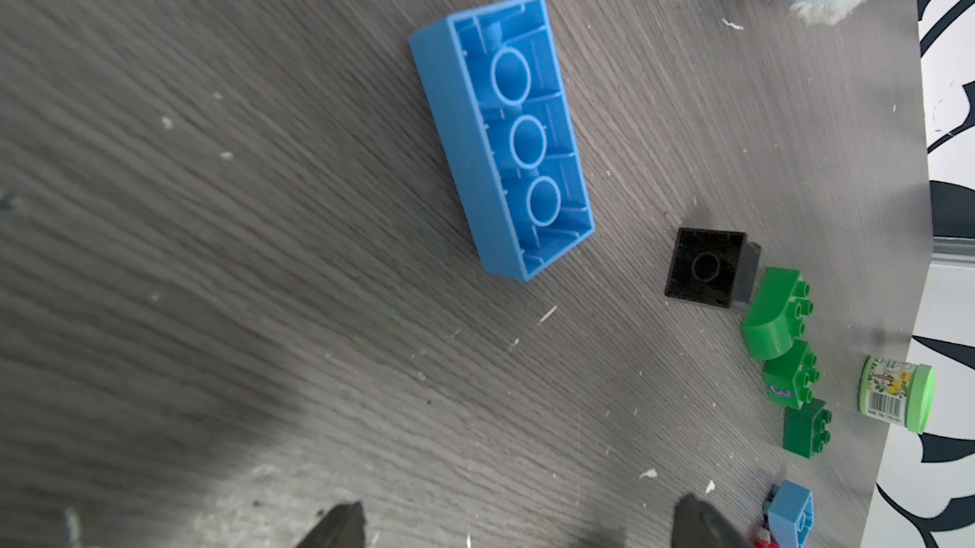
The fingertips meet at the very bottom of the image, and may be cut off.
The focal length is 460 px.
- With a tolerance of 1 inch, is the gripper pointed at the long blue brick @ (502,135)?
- No
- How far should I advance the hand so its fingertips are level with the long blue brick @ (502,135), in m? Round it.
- 0.06 meters
